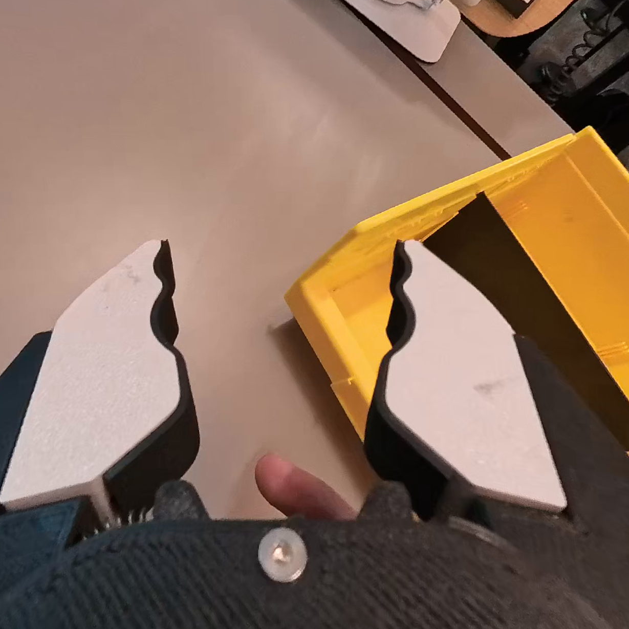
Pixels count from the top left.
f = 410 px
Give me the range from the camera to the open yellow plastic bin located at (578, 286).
Looks like 40.5cm.
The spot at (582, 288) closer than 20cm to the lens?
No
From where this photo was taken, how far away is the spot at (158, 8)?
31.5cm or so.
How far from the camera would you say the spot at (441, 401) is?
Estimated at 7.8cm.
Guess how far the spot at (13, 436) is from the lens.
That's 6.6cm.
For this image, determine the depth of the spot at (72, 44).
Around 27.1cm.
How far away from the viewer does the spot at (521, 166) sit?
Roughly 30.2cm.
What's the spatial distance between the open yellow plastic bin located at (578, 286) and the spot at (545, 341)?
I'd say 13.6cm.
